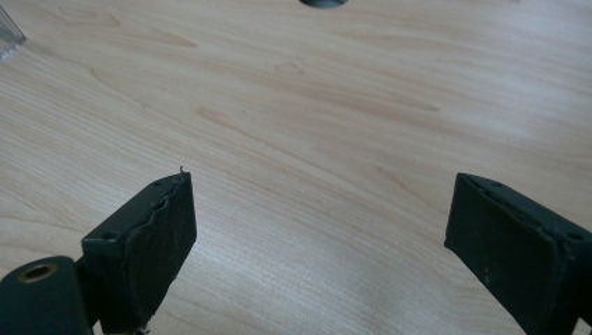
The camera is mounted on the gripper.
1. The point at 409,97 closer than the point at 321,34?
Yes.
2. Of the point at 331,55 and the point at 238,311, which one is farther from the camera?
The point at 331,55.
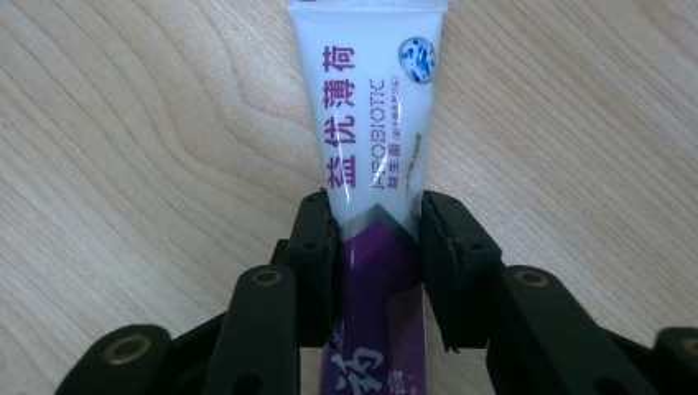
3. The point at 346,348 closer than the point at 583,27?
Yes.
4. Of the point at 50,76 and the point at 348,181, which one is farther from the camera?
The point at 50,76.
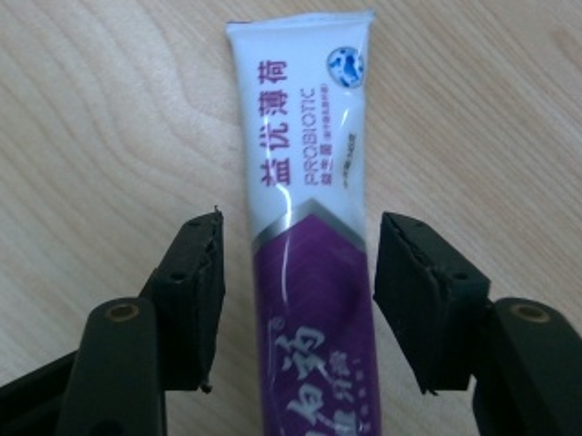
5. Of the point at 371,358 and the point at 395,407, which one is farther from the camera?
The point at 395,407.
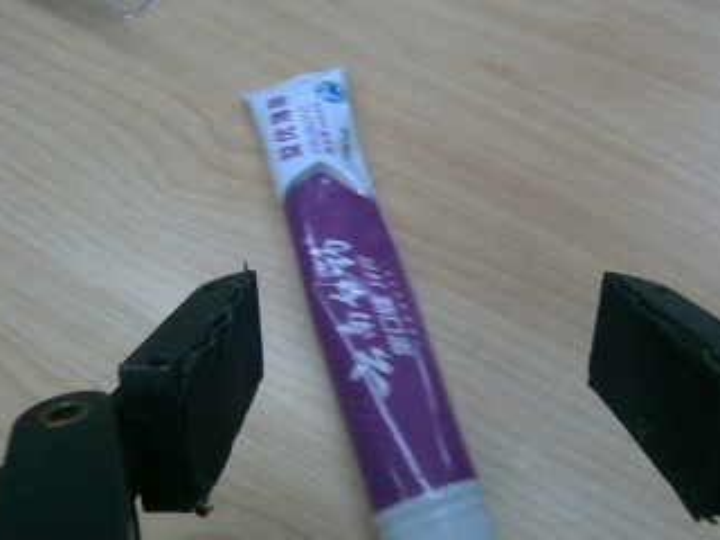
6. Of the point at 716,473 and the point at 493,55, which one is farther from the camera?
The point at 493,55.
